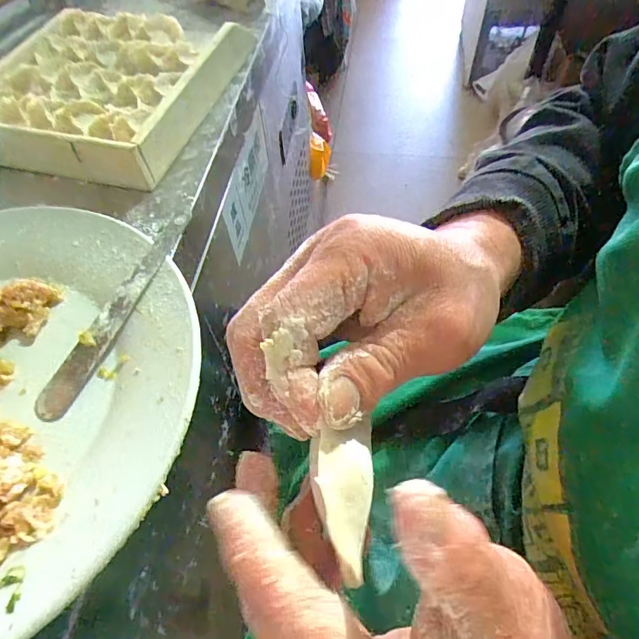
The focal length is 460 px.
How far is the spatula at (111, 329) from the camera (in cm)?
29.2
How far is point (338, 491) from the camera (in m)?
0.150
